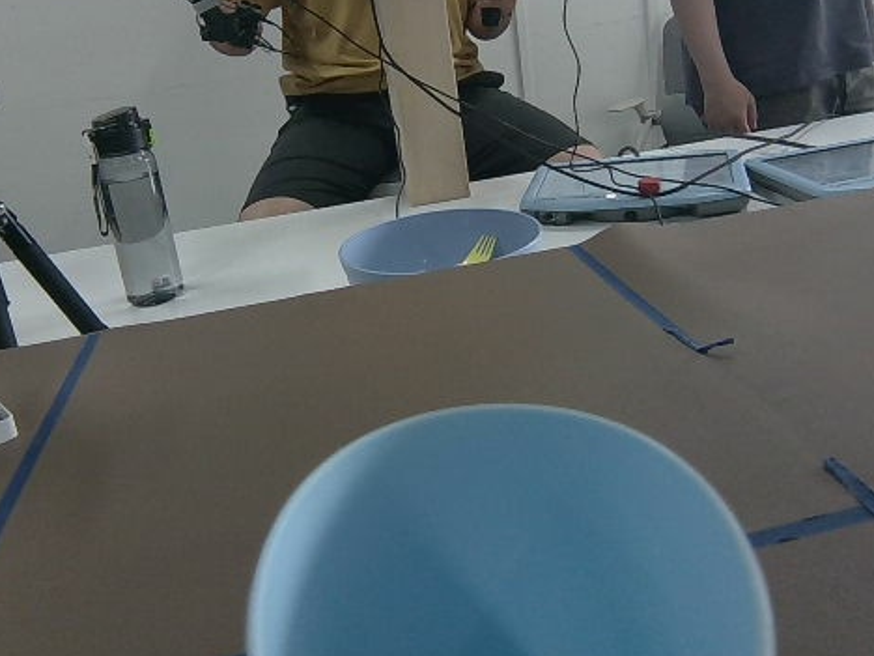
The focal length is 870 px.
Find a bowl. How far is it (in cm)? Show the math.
Position in the image: (428, 242)
Edge pixels: (340, 259), (536, 220)
Size in the image = √((536 - 340)² + (259 - 220)²) = 200 px
Real size ≈ 19.6 cm
Distance = focal length × real size / size in the image = 870 × 19.6 / 200 = 85.3 cm
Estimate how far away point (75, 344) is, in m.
0.674
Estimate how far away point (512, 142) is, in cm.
153.5
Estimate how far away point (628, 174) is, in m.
1.213
